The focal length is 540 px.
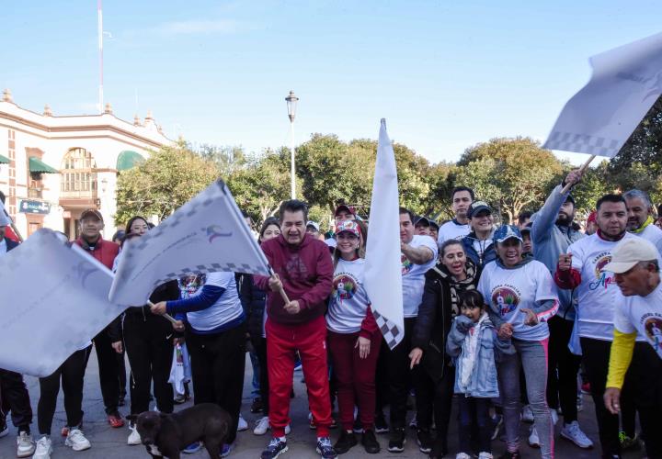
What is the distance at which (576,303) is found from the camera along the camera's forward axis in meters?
4.59

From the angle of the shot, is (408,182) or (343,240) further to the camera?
(408,182)

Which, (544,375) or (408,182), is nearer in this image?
(544,375)

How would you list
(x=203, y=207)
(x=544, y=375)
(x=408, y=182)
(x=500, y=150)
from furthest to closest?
(x=500, y=150) > (x=408, y=182) > (x=544, y=375) > (x=203, y=207)

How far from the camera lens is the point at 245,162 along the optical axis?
1179 inches

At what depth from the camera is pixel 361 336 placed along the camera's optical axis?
182 inches

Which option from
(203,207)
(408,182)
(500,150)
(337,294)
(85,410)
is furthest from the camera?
(500,150)

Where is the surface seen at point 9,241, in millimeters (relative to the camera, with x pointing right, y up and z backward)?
(-2928, -113, -4938)

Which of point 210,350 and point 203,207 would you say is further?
point 210,350

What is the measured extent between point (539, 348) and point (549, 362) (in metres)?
0.91

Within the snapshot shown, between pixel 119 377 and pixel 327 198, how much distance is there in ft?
89.6

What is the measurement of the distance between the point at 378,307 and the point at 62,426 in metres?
3.57

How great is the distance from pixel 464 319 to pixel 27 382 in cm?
560

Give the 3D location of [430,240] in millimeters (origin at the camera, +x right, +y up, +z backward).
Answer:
(919, -97, -4992)

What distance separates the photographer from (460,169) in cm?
4184

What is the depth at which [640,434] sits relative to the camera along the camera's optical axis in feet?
15.0

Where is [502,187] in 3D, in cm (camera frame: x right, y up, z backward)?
(1197, 292, -3781)

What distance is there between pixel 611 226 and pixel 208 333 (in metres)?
3.34

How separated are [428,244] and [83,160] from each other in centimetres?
3935

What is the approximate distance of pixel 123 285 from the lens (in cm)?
328

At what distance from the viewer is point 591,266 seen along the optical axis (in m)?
4.16

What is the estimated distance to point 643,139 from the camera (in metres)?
13.3

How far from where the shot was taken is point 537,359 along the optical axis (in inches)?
160
